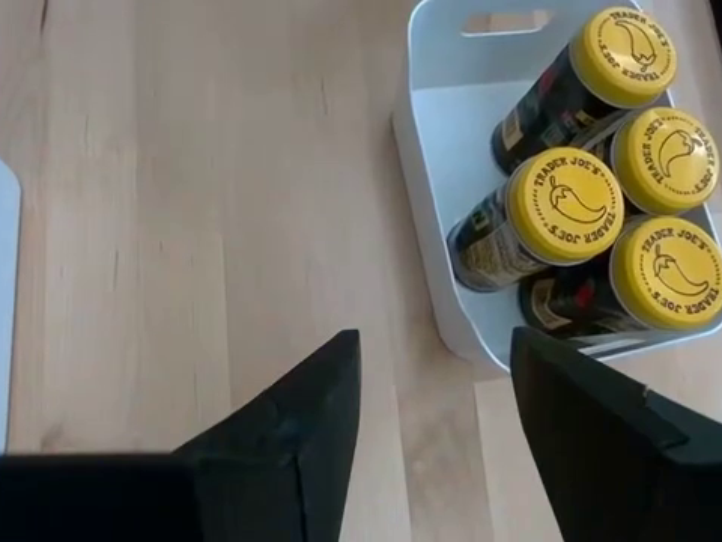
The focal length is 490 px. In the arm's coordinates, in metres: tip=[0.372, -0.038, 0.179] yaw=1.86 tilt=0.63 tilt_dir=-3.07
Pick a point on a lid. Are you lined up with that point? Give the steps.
Lid: pixel (564, 200)
Going straight down, the gripper lands at: (356, 381)
Error right in the image ≈ 0.073 m
Error up in the image ≈ 0.070 m
Image right, in the arm's axes = (cos(yaw), sin(yaw)) = (cos(1.86), sin(1.86)) = (-0.285, 0.958)
Image up, in the arm's axes = (-sin(yaw), cos(yaw)) = (-0.958, -0.285)
Move = error right × image right + error up × image up = 0.073 × (-0.285, 0.958) + 0.070 × (-0.958, -0.285) = (-0.088, 0.050) m
New position = tip + move = (0.372, -0.038) + (-0.088, 0.050) = (0.284, 0.012) m
Length of the move = √((-0.088)² + 0.050²) = 0.101 m
Lined up (within 0.02 m)? 0.101 ≥ 0.02, so no
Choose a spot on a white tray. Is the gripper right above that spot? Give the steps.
White tray: pixel (471, 74)
Going straight down, the gripper lands at: (356, 381)
Error right in the image ≈ 0.069 m
Error up in the image ≈ 0.196 m
Image right, in the arm's axes = (cos(yaw), sin(yaw)) = (cos(1.86), sin(1.86)) = (-0.285, 0.958)
Image up, in the arm's axes = (-sin(yaw), cos(yaw)) = (-0.958, -0.285)
Move = error right × image right + error up × image up = 0.069 × (-0.285, 0.958) + 0.196 × (-0.958, -0.285) = (-0.207, 0.010) m
New position = tip + move = (0.372, -0.038) + (-0.207, 0.010) = (0.165, -0.028) m
Length of the move = √((-0.207)² + 0.010²) = 0.207 m
Lined up (within 0.02 m)? 0.207 ≥ 0.02, so no
